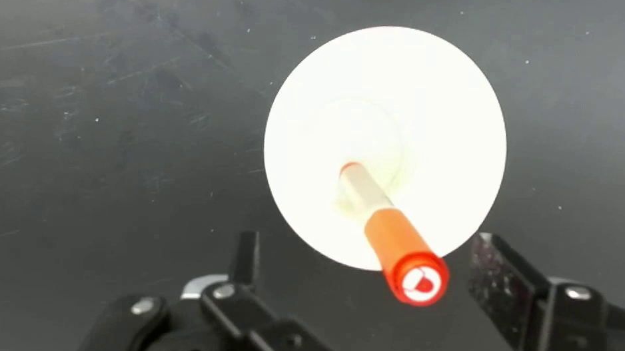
3D dist point x=313, y=255 to the marker at pixel x=394, y=236: 13.4 cm
depth reading for point x=126, y=340: 9.6 cm
estimated depth of point x=524, y=140: 29.8 cm
